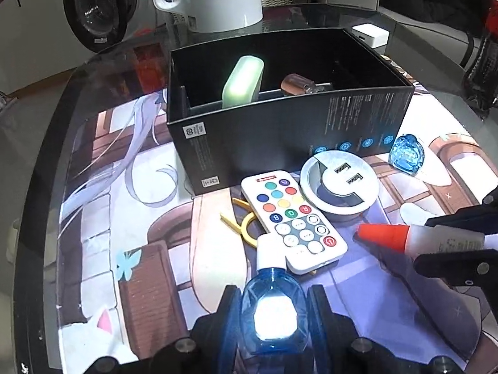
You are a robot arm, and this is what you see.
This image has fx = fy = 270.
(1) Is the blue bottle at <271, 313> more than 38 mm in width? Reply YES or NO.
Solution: NO
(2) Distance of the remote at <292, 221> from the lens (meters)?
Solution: 0.176 m
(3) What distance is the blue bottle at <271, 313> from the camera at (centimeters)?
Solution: 11.0 cm
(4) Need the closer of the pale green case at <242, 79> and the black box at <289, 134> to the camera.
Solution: the pale green case
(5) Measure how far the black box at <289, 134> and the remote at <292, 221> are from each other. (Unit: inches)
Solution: 2.3 in
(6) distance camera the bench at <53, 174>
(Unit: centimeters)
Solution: 23.2 cm
